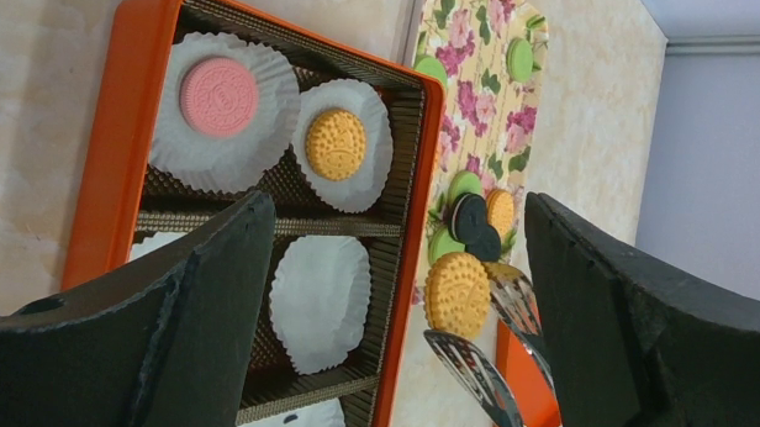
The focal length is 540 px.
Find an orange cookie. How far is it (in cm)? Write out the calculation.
Location: (455, 283)
Opposite edges: (457, 252), (457, 335)
Size in the image = 335 - 252 = 83 px
Real size: about 5.5 cm
Depth = focal length * real size / size in the image = 540 * 5.5 / 83 = 35.8 cm
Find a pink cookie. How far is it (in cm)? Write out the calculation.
Location: (220, 88)
Opposite edges: (190, 69), (246, 125)
Size in the image = sqrt((246 - 190)^2 + (125 - 69)^2) = 79 px
Real size: about 4.4 cm
Depth = focal length * real size / size in the image = 540 * 4.4 / 79 = 30.1 cm
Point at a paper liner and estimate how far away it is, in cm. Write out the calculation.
Location: (220, 164)
Opposite edges: (212, 191), (242, 41)
Size in the image = sqrt((242 - 212)^2 + (191 - 41)^2) = 153 px
Real size: about 8.3 cm
Depth = focal length * real size / size in the image = 540 * 8.3 / 153 = 29.3 cm
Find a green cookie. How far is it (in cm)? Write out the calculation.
Location: (521, 53)
Opposite edges: (520, 38), (520, 82)
Size in the image = 82 - 38 = 44 px
Real size: about 4.5 cm
Depth = focal length * real size / size in the image = 540 * 4.5 / 44 = 55.2 cm
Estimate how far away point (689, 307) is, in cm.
7.1
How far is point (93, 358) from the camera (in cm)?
6.3
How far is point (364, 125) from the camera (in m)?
0.380
